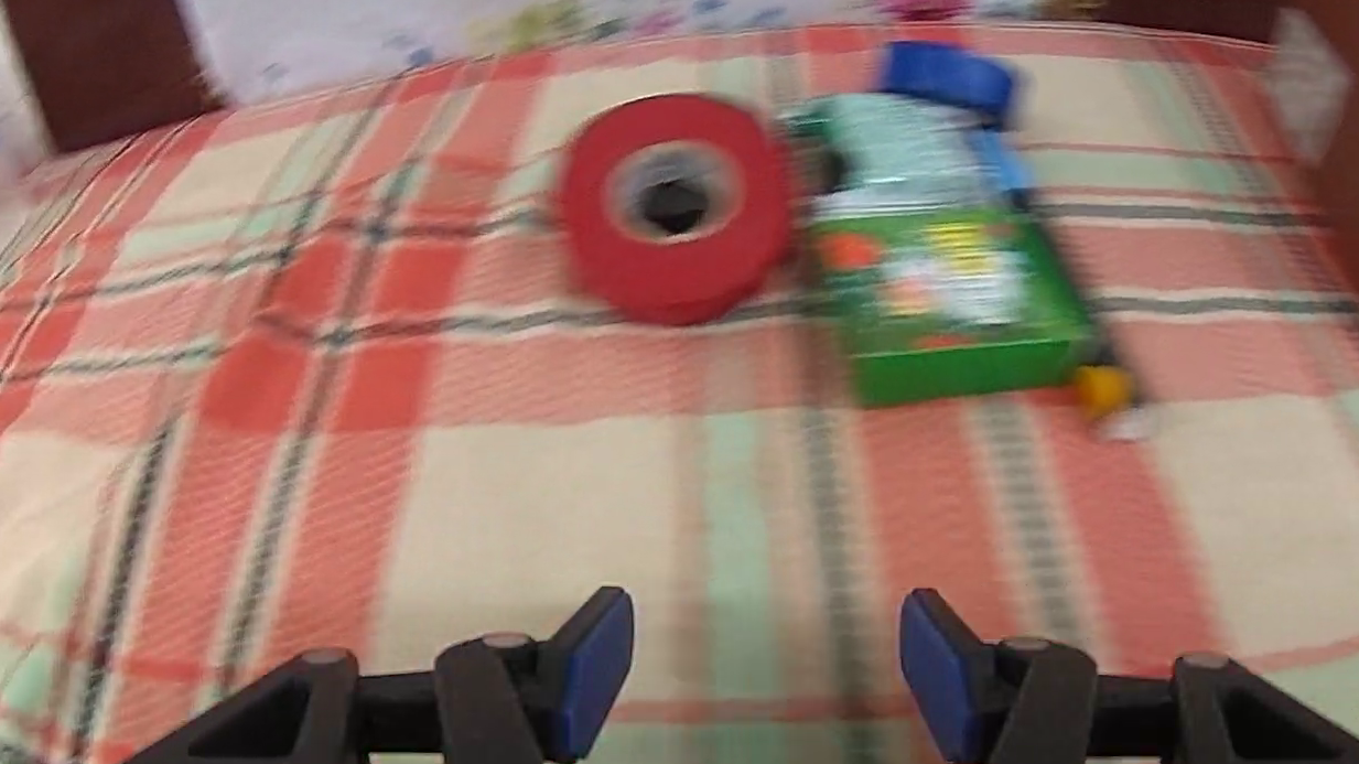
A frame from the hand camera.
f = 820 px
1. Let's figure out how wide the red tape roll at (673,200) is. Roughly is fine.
6 centimetres
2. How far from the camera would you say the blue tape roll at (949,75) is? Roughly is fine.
25 centimetres
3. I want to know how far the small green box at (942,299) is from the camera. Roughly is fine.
21 centimetres
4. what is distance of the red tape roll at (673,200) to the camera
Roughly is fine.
23 centimetres
